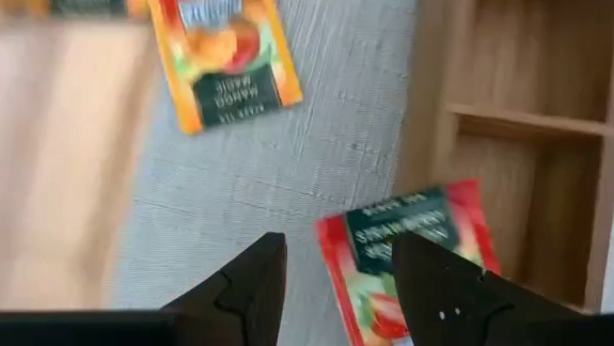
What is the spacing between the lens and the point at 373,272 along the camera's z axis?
0.121 metres

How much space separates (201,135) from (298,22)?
78 mm

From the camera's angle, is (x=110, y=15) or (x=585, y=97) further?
(x=110, y=15)

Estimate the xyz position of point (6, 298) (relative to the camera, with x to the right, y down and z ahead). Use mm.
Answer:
(-160, 67, 181)

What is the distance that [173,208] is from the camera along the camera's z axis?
7.15 inches

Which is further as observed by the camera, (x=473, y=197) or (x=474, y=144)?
(x=474, y=144)

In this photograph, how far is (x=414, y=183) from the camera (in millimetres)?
152

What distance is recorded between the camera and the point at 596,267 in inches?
5.48

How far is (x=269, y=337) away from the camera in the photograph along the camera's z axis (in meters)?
0.078

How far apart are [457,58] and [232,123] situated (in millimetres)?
111

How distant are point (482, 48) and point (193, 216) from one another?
0.577 feet

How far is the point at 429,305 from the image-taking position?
7.8cm

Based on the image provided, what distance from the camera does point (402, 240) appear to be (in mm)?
95

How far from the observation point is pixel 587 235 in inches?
5.60

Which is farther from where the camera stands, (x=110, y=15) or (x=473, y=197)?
(x=110, y=15)

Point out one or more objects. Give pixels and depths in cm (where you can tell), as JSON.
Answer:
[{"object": "orange mango sachet", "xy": [224, 57], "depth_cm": 18.1}, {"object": "brown wooden compartment tray", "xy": [528, 114]}, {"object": "red square strawberry tea sachet", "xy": [366, 291], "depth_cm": 12.0}]

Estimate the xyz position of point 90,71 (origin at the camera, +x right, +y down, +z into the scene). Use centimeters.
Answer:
(-11.4, -5.4, 18.1)

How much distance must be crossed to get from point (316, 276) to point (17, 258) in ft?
0.524
